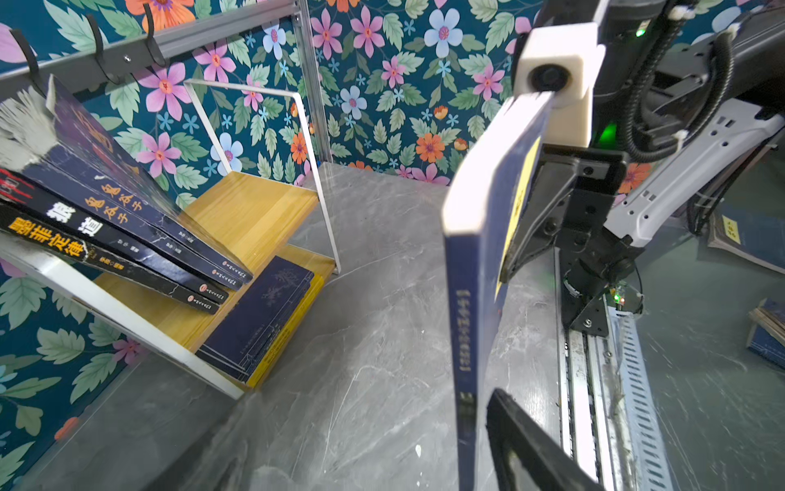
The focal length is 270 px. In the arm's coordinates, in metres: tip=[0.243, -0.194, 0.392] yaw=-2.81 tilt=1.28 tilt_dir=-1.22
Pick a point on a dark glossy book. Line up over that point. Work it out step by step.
Dark glossy book: pixel (118, 266)
Going straight down, the gripper lands: below the image
Offset right in the image ~ -0.214 m
Offset up in the image ~ 0.124 m
Image right, in the arm's axes = (cos(yaw), sin(yaw)) = (cos(-2.81), sin(-2.81)) = (-0.946, -0.326)
Image up, in the arm's axes = (-sin(yaw), cos(yaw)) = (0.326, -0.946)
Move = offset right * image right + offset up * image up = -0.214 * (-0.946, -0.326) + 0.124 * (0.326, -0.946) = (0.243, -0.048) m
Target = tip + move = (0.243, -0.194) + (0.243, -0.048) = (0.486, -0.242) m
Length of the move = sqrt(0.243**2 + (-0.048)**2) = 0.248 m
Lined up before the move (within 0.02 m)? 0.248 >= 0.02, so no
